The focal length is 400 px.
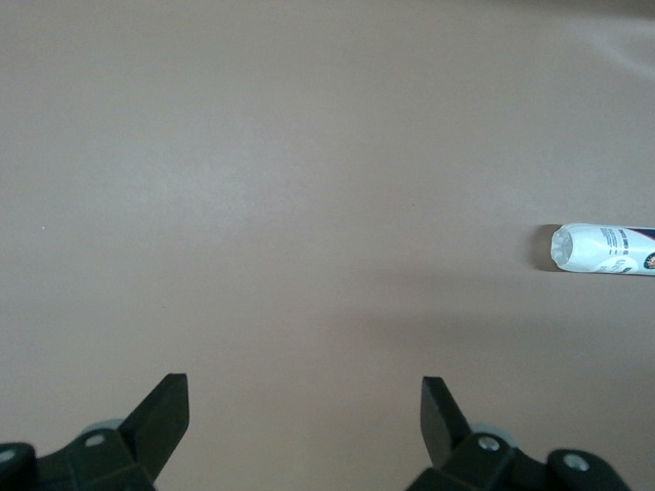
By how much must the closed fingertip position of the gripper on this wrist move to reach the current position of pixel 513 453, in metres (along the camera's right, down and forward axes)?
(0.058, -0.009, -0.062)

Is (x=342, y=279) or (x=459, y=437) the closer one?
(x=459, y=437)

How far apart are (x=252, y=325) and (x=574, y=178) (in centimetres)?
57.3

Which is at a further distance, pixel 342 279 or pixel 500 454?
pixel 342 279

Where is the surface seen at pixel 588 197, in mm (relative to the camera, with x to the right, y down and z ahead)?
(419, -84, 638)

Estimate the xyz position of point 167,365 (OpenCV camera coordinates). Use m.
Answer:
(-0.268, 0.190, 0.648)

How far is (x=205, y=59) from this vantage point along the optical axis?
24.26 inches

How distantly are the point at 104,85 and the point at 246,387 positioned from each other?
532 mm

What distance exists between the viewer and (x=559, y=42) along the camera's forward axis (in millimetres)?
620

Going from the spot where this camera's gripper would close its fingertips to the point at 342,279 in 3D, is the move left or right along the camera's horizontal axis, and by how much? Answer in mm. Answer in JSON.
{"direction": "right", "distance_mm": 29}

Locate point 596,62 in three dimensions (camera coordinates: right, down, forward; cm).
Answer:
(42.1, -29.6, 62.3)

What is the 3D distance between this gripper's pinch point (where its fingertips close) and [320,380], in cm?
51.1

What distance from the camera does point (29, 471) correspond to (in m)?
0.096

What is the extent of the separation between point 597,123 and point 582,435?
0.518 metres

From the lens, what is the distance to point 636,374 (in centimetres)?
66.0

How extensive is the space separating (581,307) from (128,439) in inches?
28.27

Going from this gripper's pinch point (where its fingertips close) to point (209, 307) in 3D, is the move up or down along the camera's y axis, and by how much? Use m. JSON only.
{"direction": "down", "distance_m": 0.031}

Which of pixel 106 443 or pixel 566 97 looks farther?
pixel 566 97

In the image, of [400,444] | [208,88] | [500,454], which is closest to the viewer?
[500,454]

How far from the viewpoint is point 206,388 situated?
0.652m

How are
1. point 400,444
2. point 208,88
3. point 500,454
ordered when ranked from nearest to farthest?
point 500,454, point 208,88, point 400,444

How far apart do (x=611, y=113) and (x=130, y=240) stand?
0.797 m

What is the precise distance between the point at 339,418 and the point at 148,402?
0.585 meters

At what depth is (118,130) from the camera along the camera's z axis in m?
0.622

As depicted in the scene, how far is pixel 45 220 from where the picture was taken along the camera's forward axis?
2.067 ft

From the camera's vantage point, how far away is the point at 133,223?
2.073ft

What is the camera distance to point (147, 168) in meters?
0.626
